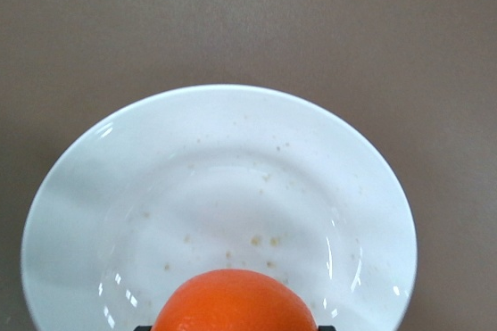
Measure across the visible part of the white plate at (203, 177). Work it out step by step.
True size ≈ 20.9 cm
Opposite edges: (24, 231), (411, 219)
Size in the image = √((411 - 24)² + (231 - 219)²) = 387 px
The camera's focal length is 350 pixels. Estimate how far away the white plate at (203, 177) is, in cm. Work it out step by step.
Depth = focal length × true size / size in the image = 350 × 20.9 / 387 = 18.9 cm
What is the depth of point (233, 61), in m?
0.194
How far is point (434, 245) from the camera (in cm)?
24.7
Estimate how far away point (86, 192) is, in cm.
18.7
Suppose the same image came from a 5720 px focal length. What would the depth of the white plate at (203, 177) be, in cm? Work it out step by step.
Depth = focal length × true size / size in the image = 5720 × 20.9 / 387 = 308.9 cm
